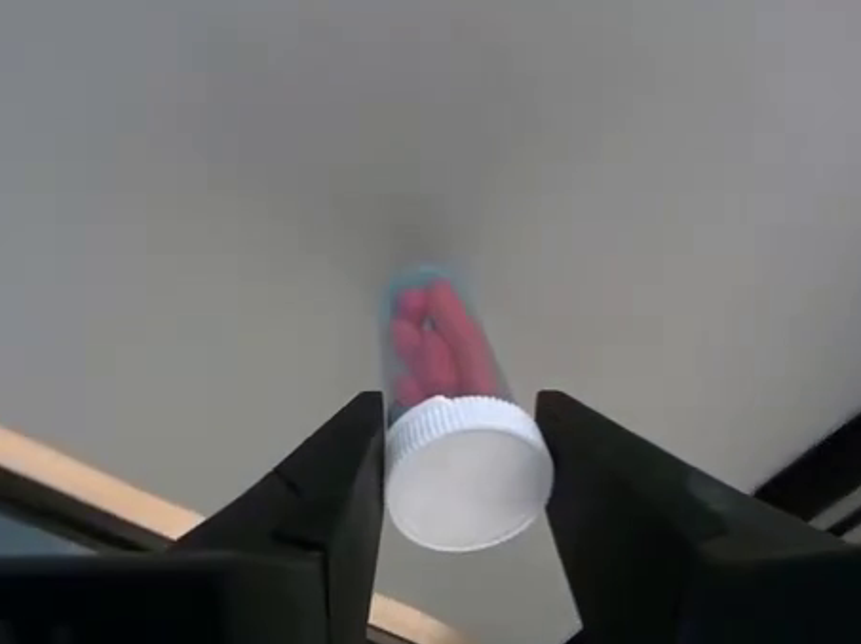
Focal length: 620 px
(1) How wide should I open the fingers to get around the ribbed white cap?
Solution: About 2.5cm.
